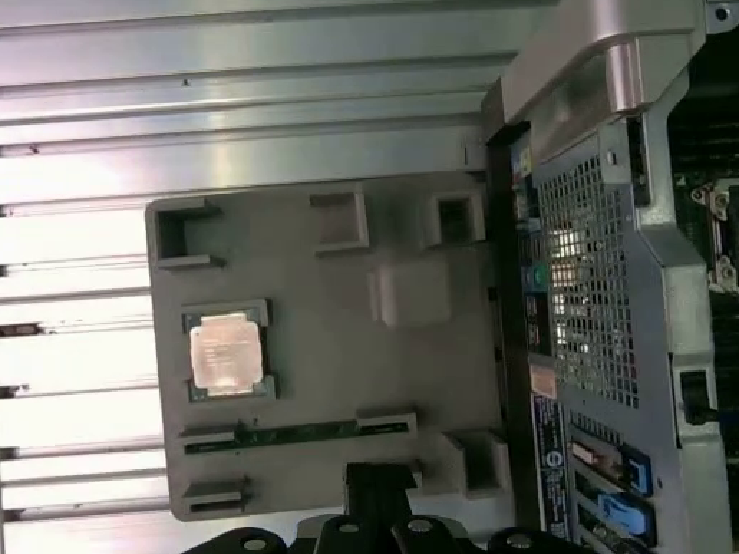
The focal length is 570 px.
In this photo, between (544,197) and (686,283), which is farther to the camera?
(544,197)

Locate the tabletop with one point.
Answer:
[241, 48]

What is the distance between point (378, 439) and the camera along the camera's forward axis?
1.202 ft

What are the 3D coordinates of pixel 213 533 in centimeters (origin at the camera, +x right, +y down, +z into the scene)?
(-10.0, 16.4, 35.9)

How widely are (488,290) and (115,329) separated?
24.4 centimetres

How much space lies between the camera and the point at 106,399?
36.0cm

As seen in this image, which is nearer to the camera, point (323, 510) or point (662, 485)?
point (662, 485)

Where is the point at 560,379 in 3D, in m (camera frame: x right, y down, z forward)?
(0.105, 0.057, 0.319)

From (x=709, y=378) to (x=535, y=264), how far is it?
0.137 m

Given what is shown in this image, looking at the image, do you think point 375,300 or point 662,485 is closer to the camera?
point 662,485

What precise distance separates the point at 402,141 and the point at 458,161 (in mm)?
40

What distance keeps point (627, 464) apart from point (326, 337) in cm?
18.6

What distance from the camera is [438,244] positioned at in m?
0.350

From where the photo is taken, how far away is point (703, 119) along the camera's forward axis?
1.237ft

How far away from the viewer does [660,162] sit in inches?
9.17

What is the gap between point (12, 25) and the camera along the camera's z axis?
363 mm

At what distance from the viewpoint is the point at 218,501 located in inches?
13.37

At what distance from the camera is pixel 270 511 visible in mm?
361

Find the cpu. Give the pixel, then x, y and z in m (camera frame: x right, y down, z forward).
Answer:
(227, 353), at (-0.087, 0.047, 0.346)
